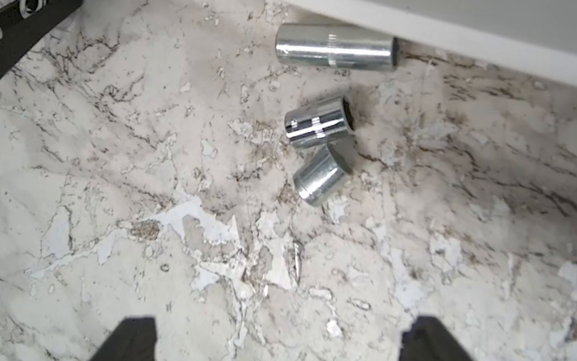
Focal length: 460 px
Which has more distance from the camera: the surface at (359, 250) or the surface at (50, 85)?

The surface at (50, 85).

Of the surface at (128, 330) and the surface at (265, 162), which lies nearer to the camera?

The surface at (128, 330).

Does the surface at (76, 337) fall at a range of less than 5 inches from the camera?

No.

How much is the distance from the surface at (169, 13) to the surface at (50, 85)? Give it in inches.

3.5 inches.

